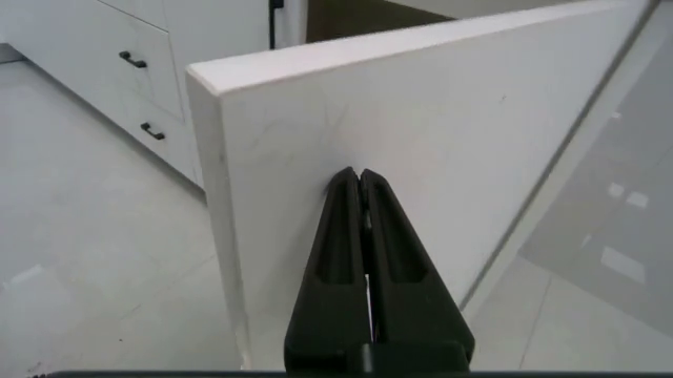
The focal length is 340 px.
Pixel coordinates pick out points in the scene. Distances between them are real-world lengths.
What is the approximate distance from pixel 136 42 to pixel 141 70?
0.277 ft

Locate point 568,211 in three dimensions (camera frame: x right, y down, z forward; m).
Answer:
(0.673, 0.059, 0.981)

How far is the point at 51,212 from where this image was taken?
3.421 ft

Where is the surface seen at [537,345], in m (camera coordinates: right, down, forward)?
(0.508, 0.387, 0.852)

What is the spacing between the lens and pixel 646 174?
828 mm

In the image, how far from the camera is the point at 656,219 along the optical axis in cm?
85.6

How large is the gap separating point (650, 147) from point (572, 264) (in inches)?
16.16

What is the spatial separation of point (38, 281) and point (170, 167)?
506 millimetres

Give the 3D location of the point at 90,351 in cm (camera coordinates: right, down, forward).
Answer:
(-53.0, 34.9, 74.4)

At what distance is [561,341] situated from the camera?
0.86 m

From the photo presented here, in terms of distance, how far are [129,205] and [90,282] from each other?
28.5cm

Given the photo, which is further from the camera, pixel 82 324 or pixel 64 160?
pixel 64 160

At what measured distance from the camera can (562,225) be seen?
101.1 cm

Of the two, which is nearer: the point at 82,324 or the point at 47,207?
the point at 82,324

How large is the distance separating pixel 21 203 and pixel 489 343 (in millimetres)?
1426

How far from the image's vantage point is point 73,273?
88.7 cm

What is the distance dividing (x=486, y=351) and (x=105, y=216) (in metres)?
1.13

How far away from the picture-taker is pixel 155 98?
1052 mm

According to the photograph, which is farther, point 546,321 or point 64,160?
point 64,160

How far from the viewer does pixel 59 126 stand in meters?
1.40

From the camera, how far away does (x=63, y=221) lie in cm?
102.0
